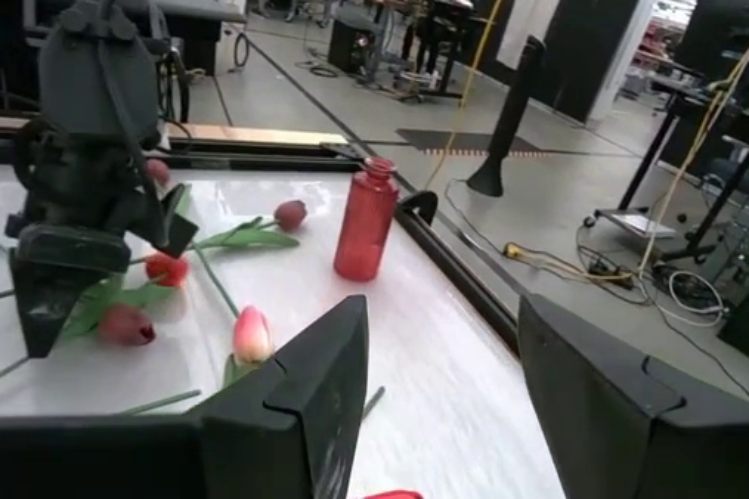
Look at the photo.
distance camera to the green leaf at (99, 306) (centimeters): 38.6
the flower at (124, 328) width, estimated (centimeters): 4.3
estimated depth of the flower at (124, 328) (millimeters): 364
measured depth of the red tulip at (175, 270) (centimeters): 43.7
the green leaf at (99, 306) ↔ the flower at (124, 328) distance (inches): 1.7
